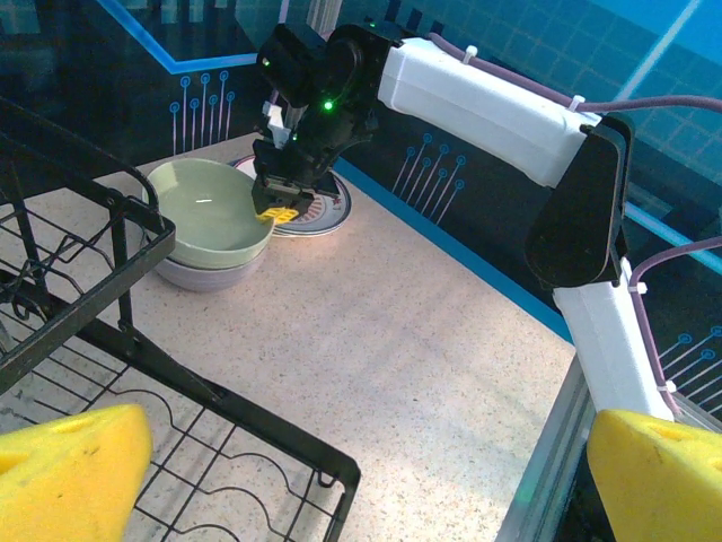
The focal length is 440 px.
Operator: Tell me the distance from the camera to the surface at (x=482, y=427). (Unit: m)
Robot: 0.552 m
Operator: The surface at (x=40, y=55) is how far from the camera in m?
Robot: 0.493 m
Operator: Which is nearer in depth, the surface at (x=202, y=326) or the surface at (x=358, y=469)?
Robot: The surface at (x=358, y=469)
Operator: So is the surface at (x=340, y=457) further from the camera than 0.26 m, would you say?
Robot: Yep
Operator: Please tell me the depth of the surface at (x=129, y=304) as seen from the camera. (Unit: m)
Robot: 0.372 m
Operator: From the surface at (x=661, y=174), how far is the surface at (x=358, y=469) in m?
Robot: 0.556 m
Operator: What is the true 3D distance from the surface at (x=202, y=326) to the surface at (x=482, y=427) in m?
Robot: 0.368 m
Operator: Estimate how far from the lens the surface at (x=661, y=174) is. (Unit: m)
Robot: 0.597 m
